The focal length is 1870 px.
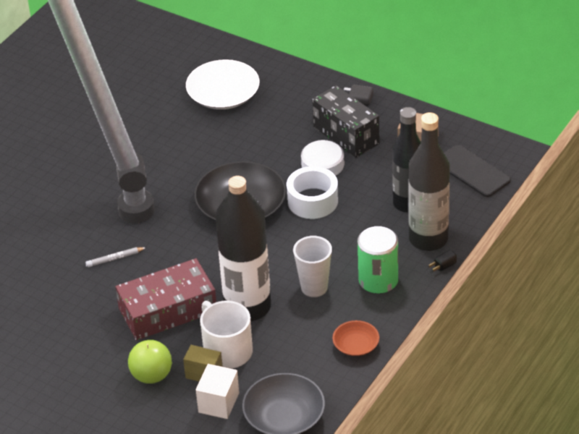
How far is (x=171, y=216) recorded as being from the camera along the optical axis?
3.67 metres

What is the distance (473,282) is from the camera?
2837 millimetres

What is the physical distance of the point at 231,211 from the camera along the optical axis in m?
3.29

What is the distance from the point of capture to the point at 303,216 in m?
3.65

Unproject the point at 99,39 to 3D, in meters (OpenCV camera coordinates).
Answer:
(-0.415, -0.388, 4.087)

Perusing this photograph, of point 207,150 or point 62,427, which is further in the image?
point 207,150

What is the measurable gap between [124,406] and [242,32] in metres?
2.14

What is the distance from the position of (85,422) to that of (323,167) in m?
0.75

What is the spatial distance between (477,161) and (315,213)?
0.35m

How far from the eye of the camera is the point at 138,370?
10.872 ft

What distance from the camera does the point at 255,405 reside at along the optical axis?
129.61 inches

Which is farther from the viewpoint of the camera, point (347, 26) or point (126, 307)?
point (347, 26)

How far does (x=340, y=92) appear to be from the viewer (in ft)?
12.47

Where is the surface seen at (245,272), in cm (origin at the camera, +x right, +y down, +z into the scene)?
(-7.9, 10.0, 336.6)

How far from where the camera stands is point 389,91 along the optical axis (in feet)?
12.85

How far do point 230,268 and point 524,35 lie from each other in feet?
6.83

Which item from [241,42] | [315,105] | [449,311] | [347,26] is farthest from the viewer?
[347,26]
